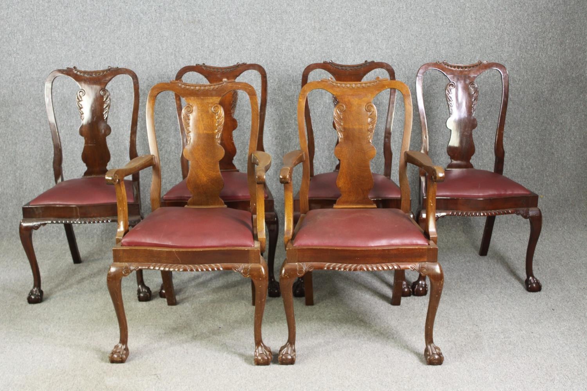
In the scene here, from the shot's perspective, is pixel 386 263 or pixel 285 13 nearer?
pixel 386 263

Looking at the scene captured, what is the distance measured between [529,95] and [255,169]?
6.52ft

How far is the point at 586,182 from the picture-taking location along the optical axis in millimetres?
3592

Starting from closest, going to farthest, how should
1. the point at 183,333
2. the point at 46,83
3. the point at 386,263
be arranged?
the point at 386,263 → the point at 183,333 → the point at 46,83

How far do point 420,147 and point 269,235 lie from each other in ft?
4.32

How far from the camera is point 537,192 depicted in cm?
358

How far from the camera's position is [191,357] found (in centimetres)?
217

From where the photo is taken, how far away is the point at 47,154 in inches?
137

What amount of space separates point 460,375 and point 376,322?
1.61ft

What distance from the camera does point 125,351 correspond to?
215cm

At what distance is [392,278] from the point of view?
291cm

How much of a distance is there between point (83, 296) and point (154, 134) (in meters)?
0.94

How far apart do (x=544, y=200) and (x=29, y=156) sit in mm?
3309

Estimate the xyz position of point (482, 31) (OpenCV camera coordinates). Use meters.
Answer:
(1.13, -0.98, 3.28)

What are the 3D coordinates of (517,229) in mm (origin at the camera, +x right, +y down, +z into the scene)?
(1449, 219, 3555)

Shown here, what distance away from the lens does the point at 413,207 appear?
3523mm

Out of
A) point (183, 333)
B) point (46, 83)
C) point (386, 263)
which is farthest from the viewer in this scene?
point (46, 83)

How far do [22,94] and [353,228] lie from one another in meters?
2.42

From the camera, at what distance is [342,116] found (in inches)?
94.0

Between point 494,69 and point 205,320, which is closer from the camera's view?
point 205,320

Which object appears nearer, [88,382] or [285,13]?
[88,382]

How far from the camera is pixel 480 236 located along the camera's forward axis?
137 inches

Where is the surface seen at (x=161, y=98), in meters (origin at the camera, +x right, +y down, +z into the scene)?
(-0.80, -0.59, 3.35)
